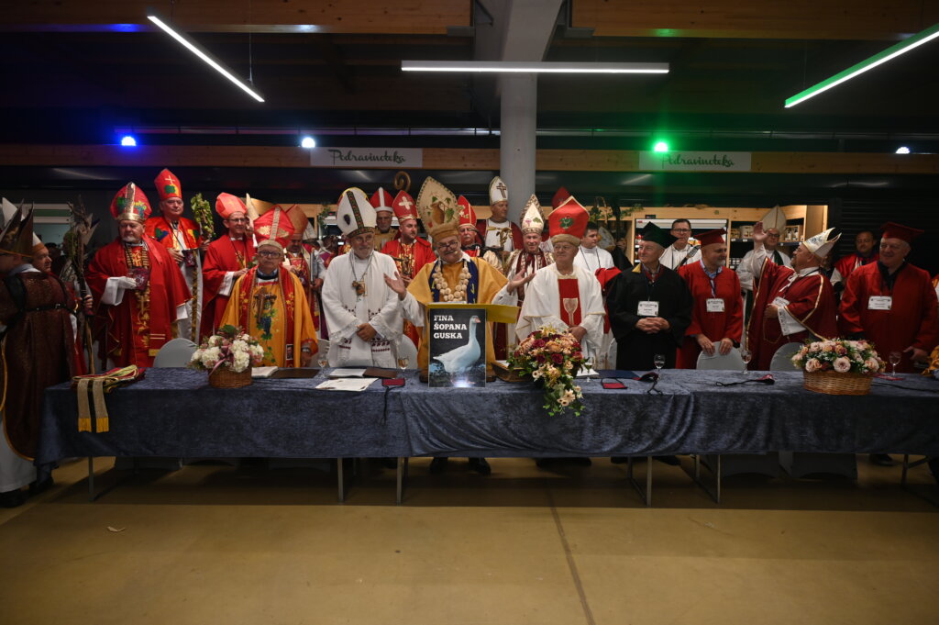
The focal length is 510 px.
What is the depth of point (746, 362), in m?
3.428
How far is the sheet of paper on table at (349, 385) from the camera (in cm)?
313.1
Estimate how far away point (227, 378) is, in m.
3.078
